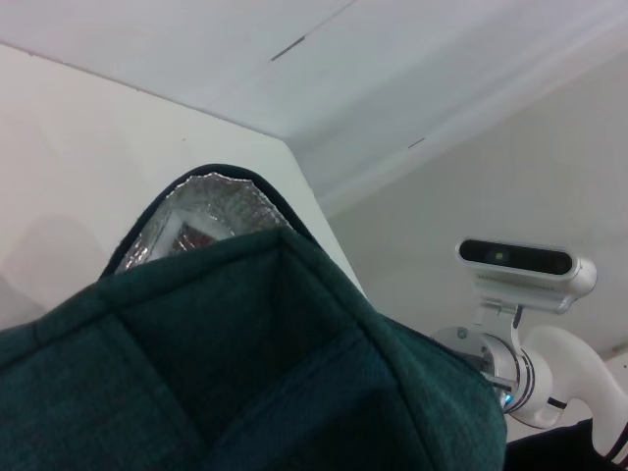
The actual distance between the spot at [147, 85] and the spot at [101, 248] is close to 21.8 cm.
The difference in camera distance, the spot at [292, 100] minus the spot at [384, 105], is -17.2 cm.
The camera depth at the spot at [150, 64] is 54.7 cm.
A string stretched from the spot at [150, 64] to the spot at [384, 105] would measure 48.4 cm.
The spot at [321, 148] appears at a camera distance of 102.2 cm.
